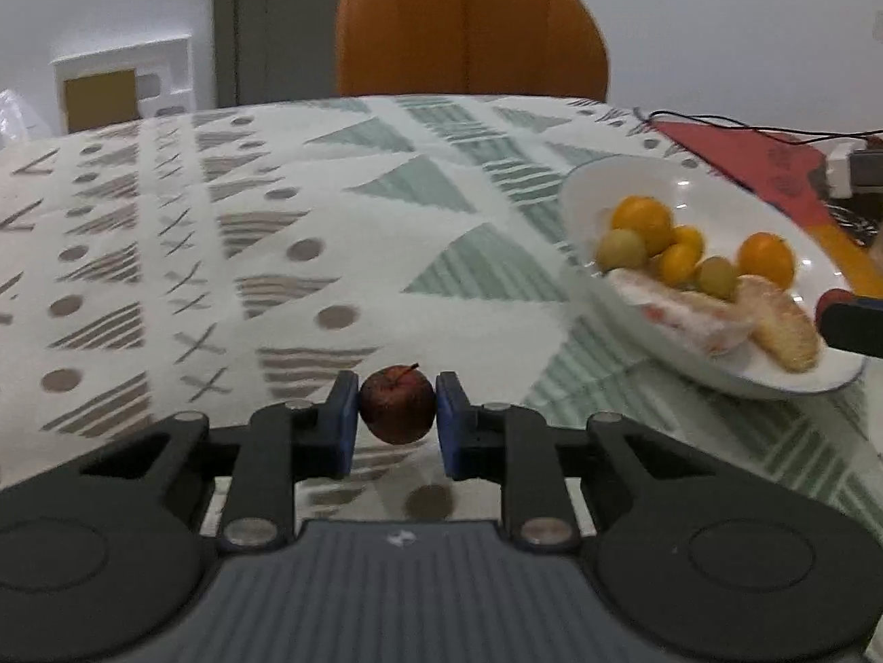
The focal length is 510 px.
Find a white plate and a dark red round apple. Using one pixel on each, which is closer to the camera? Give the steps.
White plate: pixel (727, 213), depth ≈ 29.4 cm
Dark red round apple: pixel (396, 397), depth ≈ 12.6 cm
Comparison: 12.6 < 29.4
Closer to the camera: dark red round apple
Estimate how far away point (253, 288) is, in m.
0.227
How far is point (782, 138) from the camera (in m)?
0.589
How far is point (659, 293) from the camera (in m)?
0.219
